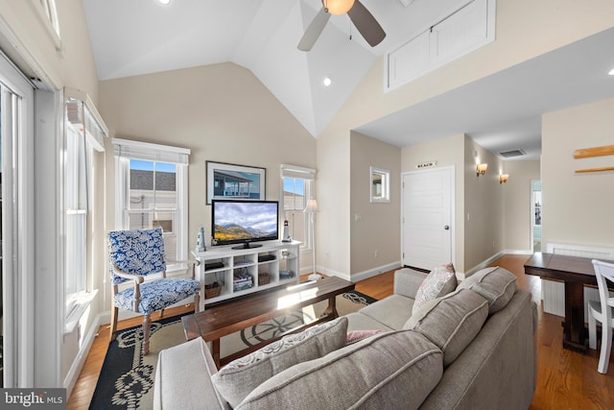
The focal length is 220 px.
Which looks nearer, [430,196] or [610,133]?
[610,133]

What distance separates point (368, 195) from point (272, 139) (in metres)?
1.88

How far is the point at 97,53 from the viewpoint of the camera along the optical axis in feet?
7.07

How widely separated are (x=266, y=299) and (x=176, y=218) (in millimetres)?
1715

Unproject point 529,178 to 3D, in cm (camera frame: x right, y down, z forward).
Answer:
(546, -66, 552)

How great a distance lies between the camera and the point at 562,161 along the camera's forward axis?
2748mm

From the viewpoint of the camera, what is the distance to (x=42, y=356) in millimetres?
1276

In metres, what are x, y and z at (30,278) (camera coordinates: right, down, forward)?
(-1.51, 0.40, 1.22)

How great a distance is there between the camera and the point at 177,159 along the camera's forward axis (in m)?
2.74

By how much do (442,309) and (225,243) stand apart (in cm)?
257

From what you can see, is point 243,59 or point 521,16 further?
point 243,59

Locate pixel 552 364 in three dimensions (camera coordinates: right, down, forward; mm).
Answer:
(1949, 1267, 1784)

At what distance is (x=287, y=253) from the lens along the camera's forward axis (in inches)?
136

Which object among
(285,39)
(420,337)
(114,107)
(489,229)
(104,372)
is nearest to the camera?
(420,337)

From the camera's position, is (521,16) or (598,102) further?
(598,102)

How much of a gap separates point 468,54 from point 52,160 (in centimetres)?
354

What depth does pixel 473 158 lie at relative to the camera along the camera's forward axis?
4.05 metres

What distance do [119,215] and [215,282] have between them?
4.26 feet

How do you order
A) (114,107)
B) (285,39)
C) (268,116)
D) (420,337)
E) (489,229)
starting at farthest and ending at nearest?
1. (489,229)
2. (268,116)
3. (285,39)
4. (114,107)
5. (420,337)

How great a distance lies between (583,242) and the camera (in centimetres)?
265

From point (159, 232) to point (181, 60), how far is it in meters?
2.04

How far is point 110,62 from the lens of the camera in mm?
2250

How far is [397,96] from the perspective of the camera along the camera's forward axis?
2928mm
